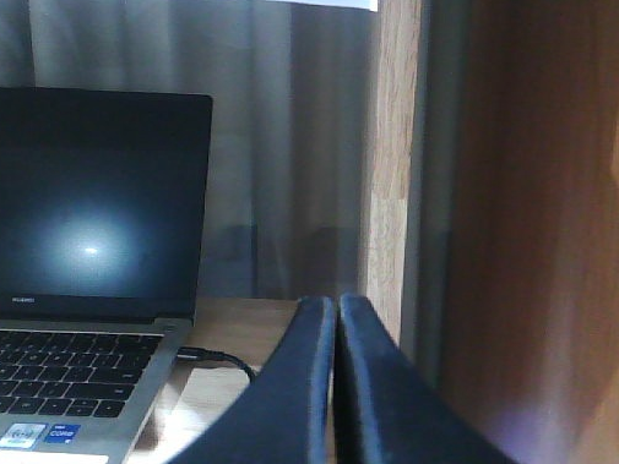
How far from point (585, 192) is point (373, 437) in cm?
40.8

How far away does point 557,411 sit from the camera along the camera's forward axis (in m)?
0.478

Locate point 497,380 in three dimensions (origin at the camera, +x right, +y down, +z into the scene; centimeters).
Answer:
(18.1, 14.3, 59.1)

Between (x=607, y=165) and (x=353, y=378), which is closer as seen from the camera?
(x=353, y=378)

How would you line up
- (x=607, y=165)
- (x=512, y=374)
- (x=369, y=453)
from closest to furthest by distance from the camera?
(x=369, y=453)
(x=607, y=165)
(x=512, y=374)

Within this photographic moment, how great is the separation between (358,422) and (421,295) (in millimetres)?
661

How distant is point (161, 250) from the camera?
1.838ft

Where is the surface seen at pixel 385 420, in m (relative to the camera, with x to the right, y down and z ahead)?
(0.009, 0.023, 0.074)

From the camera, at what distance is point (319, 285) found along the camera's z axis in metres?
0.729

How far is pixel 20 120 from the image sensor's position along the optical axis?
57.6cm

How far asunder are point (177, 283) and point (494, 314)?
31.2cm

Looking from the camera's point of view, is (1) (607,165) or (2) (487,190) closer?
(1) (607,165)

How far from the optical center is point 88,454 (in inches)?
15.51

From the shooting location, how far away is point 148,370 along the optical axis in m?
0.483

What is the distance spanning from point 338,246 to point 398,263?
40.0cm

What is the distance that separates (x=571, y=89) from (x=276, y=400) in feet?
1.399

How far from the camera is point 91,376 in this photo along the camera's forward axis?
0.474 metres

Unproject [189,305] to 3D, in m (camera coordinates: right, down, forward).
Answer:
(-0.107, 0.066, 0.554)

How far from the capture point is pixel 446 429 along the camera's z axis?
0.072 meters

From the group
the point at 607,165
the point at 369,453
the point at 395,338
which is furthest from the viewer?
the point at 607,165

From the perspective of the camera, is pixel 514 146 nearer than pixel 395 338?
No

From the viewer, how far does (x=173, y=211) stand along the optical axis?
1.852ft

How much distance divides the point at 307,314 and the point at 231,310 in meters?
0.523
